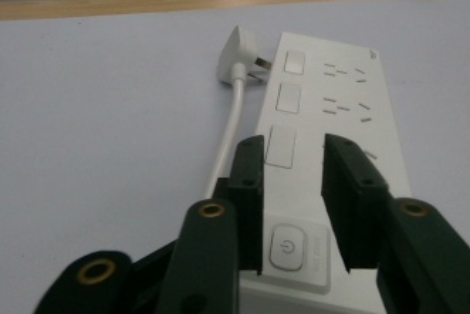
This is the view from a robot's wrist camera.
<question>In a depth map coloured red for near and blue for far, would the power strip @ [325, 97] be bluer than the switch @ [288, 239]?</question>
<answer>Yes</answer>
<question>Could a hand that only just wraps around the switch @ [288, 239] manage to wrap around the plug @ [239, 57]?</question>
<answer>No</answer>
<question>Would the power strip @ [325, 97] mostly fit inside a crop of the image's left half?</question>
<answer>No</answer>
<question>Would a negative result for the width of the plug @ [239, 57] minus the width of the switch @ [288, 239] indicate a calculation mistake?</question>
<answer>Yes</answer>
<question>In pixel coordinates, is x of the plug @ [239, 57] minus x of the power strip @ [325, 97] negative or positive?</question>
<answer>Negative</answer>
<question>Taking image rows numbered from the bottom, is the row of the switch @ [288, 239] minus the row of the plug @ [239, 57] positive or negative?</question>
<answer>Negative</answer>
